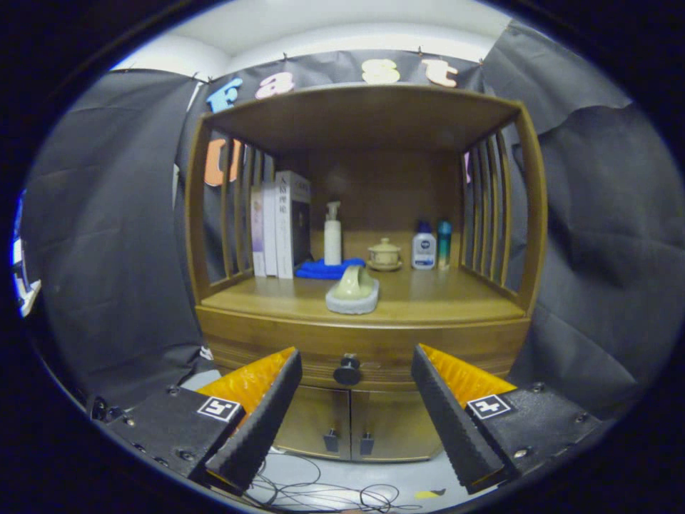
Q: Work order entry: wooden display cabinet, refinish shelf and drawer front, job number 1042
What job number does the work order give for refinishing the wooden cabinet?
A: The job number is 1042.
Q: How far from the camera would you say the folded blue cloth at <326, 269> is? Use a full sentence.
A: The folded blue cloth at <326, 269> has a depth from the camera of 51.6 centimeters.
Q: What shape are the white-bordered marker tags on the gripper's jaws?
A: Square
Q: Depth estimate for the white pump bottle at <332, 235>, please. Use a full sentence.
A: The estimated depth of the white pump bottle at <332, 235> from the camera is 59.3 centimeters.
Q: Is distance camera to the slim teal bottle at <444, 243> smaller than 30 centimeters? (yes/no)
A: no
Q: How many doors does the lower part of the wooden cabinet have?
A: Two doors
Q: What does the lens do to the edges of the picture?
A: The wide lens bends the scene and leaves dark, rounded edges around it.
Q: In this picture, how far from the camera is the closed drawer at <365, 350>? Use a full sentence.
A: The camera depth at the closed drawer at <365, 350> is 28.6 centimeters.
